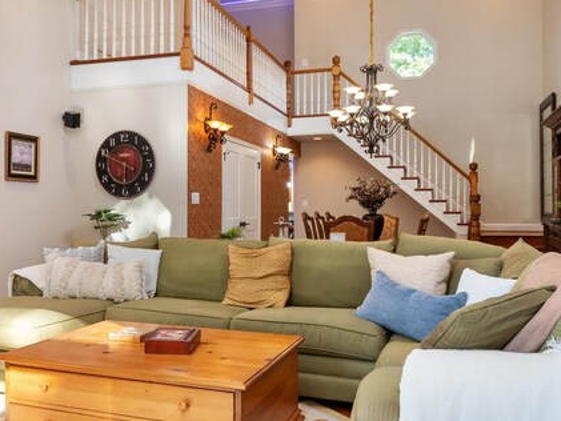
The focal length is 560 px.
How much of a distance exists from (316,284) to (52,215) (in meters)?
3.50

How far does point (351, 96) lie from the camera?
9842mm

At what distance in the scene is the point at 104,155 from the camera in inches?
248

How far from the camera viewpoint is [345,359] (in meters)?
3.15

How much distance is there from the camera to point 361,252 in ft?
12.6

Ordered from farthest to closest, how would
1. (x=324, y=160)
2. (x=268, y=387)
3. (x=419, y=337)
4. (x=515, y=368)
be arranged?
(x=324, y=160)
(x=419, y=337)
(x=268, y=387)
(x=515, y=368)

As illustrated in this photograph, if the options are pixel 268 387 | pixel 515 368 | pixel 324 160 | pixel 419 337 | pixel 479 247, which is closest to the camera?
pixel 515 368

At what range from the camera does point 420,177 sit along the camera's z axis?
923cm

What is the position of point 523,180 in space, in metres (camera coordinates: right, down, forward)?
(4.01, -0.49, 9.65)

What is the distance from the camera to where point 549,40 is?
9061 millimetres

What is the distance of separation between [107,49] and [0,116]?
186 cm

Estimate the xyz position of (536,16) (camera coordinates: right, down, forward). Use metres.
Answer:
(4.19, -3.18, 9.71)

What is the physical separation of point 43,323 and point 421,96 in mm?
8351

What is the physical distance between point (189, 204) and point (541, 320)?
471 cm

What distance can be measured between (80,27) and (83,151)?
1.44 m

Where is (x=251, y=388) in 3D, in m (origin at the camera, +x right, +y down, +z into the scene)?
(-0.12, 0.72, 2.22)

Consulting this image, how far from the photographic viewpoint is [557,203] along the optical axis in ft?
21.1

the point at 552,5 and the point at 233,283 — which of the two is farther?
the point at 552,5

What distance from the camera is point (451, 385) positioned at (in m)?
1.67

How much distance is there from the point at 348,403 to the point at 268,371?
1027 mm

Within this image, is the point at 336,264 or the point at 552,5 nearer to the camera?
the point at 336,264

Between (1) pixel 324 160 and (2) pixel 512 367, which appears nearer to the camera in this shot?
(2) pixel 512 367

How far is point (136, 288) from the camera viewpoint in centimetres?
395
